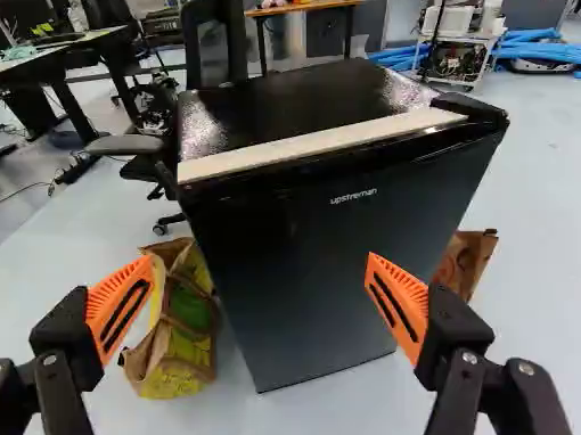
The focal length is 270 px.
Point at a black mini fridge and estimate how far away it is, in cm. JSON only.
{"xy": [316, 167], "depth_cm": 35.3}
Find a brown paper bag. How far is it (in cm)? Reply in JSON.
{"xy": [469, 248], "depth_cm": 82.1}
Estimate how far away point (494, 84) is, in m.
2.291
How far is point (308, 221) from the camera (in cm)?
39.3
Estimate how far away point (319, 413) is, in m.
0.764
